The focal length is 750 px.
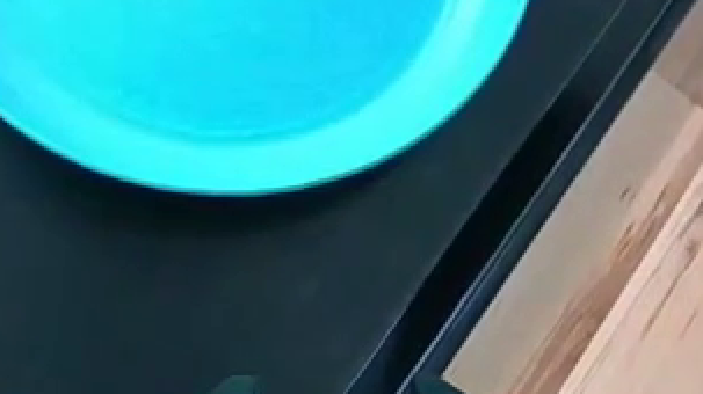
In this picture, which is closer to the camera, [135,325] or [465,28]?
[135,325]

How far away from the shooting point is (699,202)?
348 mm

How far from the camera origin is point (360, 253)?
0.305 metres

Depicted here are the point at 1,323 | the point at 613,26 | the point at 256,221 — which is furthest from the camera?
the point at 613,26

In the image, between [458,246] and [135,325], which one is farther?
[458,246]

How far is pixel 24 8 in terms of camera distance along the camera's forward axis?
0.956 ft

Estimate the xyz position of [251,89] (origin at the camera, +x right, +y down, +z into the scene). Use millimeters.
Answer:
(-41, -43, 306)

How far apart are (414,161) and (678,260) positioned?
4.85 inches

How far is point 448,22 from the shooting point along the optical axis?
0.328 metres

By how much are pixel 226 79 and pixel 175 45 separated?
2.5cm

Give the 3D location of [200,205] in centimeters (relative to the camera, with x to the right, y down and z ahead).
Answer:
(-6.1, 0.3, 29.7)

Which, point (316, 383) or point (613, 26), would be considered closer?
point (316, 383)

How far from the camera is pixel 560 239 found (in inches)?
12.94

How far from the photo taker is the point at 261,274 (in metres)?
0.294

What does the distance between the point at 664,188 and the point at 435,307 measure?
0.403 feet

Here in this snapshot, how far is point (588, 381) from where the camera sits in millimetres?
314

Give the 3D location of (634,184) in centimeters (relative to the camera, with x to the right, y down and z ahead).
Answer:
(12.2, -0.4, 34.3)

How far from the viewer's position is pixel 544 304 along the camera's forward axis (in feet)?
1.046

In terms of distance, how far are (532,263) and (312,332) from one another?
99mm

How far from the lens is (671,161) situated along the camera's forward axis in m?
0.350

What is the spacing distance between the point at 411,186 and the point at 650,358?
0.123 m

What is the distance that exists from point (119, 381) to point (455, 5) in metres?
0.206

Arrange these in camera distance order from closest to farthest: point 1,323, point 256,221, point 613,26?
point 1,323 → point 256,221 → point 613,26
